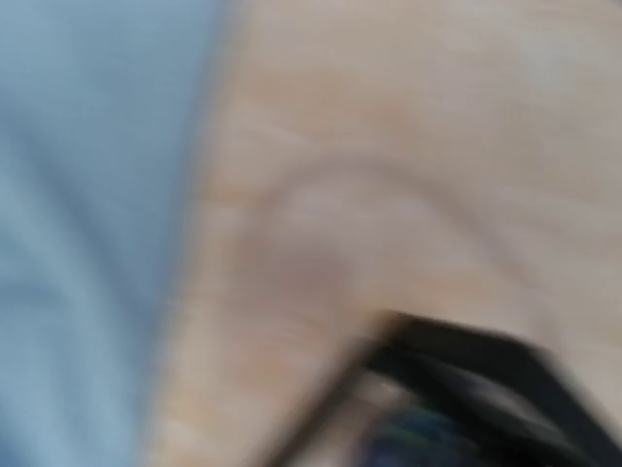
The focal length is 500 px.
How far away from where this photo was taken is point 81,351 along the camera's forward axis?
138 millimetres

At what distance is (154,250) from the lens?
5.77 inches

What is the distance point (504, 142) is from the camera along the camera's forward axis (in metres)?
0.19

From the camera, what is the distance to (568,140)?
200 millimetres

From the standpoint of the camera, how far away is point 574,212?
0.654 ft

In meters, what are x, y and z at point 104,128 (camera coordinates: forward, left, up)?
(0.143, 0.062, 0.032)

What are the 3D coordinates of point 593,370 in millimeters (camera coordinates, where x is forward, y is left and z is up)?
(200, -129, -61)

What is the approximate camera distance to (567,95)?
0.20 meters

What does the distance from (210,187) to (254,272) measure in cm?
3.0

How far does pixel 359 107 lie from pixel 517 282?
93 mm

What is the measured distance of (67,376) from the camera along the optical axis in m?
0.14

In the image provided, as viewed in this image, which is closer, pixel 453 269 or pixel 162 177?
pixel 162 177

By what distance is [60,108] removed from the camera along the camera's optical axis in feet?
0.46

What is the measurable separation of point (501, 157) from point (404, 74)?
0.05 m

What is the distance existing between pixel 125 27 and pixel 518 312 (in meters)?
0.18

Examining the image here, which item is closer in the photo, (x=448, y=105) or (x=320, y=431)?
(x=320, y=431)

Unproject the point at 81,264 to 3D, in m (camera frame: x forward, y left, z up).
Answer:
(0.140, 0.067, -0.009)

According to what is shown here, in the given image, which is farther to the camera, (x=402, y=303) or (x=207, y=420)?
(x=402, y=303)

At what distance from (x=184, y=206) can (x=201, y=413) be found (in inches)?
2.54

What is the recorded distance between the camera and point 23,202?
0.14 meters

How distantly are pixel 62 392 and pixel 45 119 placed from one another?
8.2 cm
